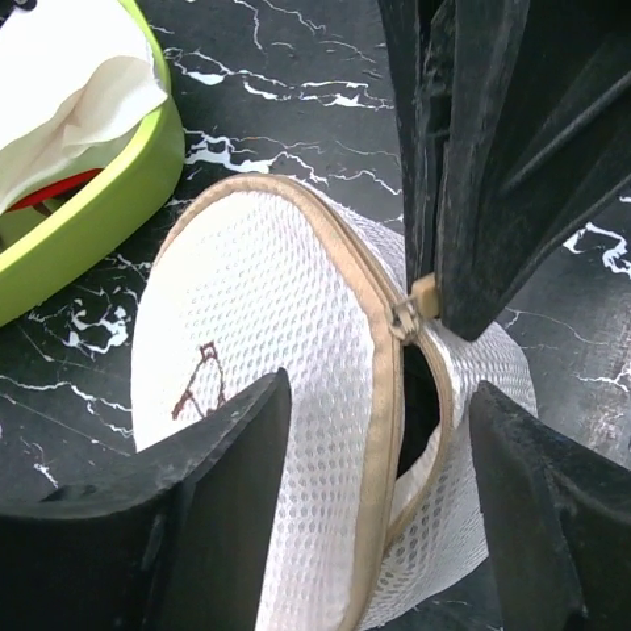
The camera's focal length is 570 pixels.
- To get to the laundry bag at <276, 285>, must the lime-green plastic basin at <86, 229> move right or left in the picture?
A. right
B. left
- A
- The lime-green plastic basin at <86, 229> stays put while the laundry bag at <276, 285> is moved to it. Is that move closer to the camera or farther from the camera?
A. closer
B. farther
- B
